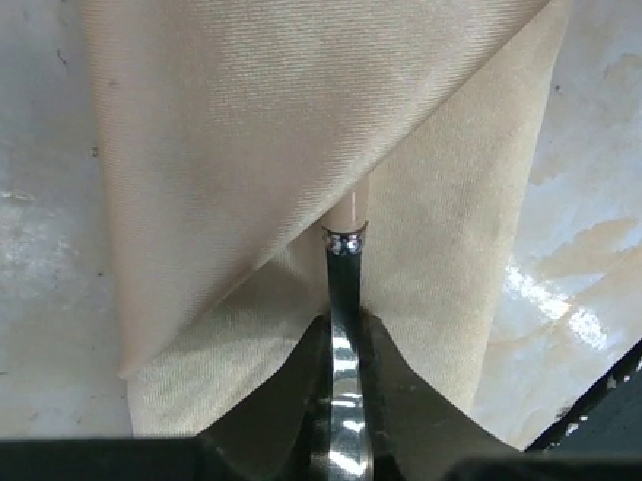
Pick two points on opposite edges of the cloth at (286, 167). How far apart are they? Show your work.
Actual size ≈ 9.2 cm
Endpoints: (104, 167), (528, 167)
Apparent size = 528 − 104 = 424 px
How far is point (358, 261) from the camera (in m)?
0.144
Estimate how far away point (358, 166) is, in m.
0.127
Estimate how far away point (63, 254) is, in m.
0.130
